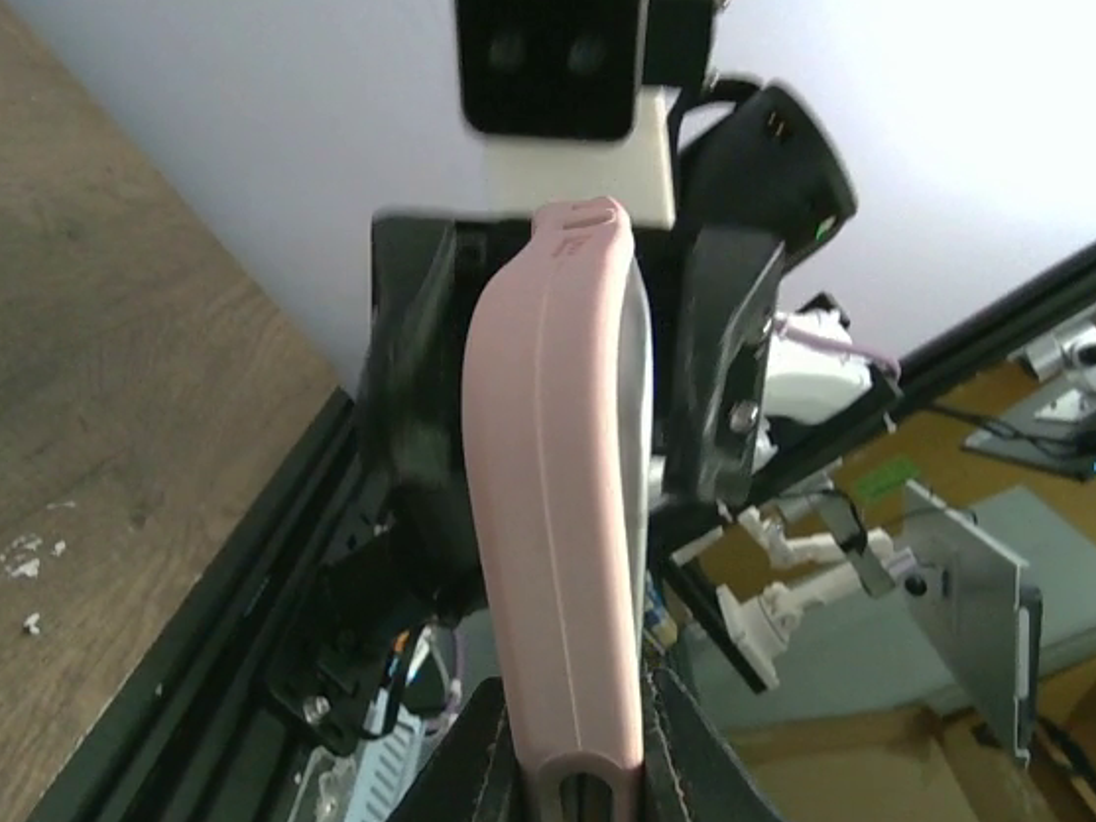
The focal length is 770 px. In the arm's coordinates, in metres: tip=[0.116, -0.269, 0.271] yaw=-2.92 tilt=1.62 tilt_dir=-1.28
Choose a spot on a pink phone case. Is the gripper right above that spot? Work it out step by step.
Pink phone case: pixel (542, 343)
Spot straight below the gripper: below the image
Offset right in the image ≈ -0.043 m
Offset up in the image ≈ -0.016 m, ignoring height (the point only appears above the landing spot because of the viewpoint)
Image right, in the arm's axes = (cos(yaw), sin(yaw)) = (cos(-2.92), sin(-2.92)) = (-0.976, -0.220)
Image up, in the arm's axes = (-sin(yaw), cos(yaw)) = (0.220, -0.976)
Move = offset right * image right + offset up * image up = -0.043 * (-0.976, -0.220) + (-0.016) * (0.220, -0.976) = (0.038, 0.025) m
Target = tip + move = (0.116, -0.269) + (0.038, 0.025) = (0.154, -0.244) m
Distance to move = sqrt(0.038^2 + 0.025^2) = 0.045 m
Lined up (within 0.02 m)? 0.045 >= 0.02, so no
